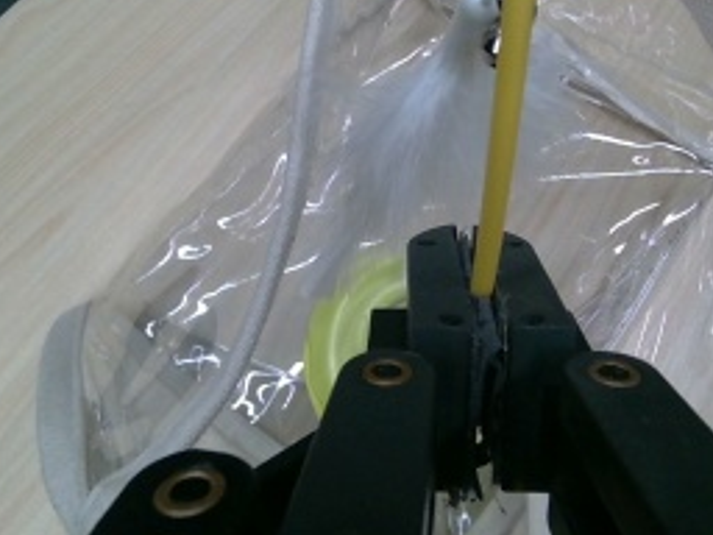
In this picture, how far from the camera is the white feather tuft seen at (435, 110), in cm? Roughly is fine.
30 cm.
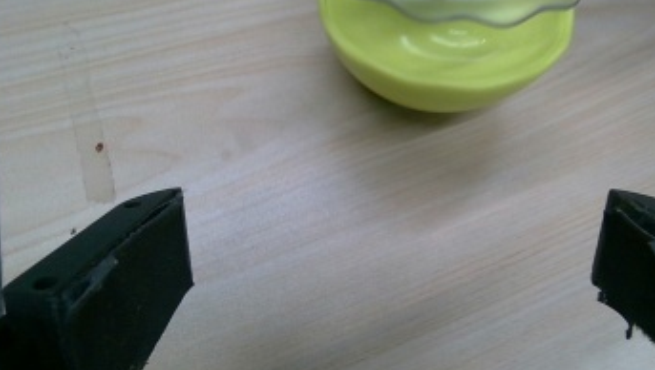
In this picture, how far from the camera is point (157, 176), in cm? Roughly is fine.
15 cm.
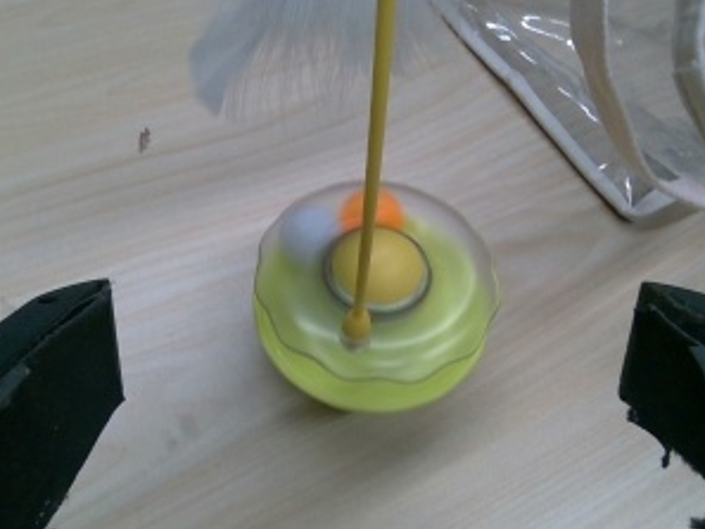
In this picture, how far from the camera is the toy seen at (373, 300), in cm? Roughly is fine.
17 cm.
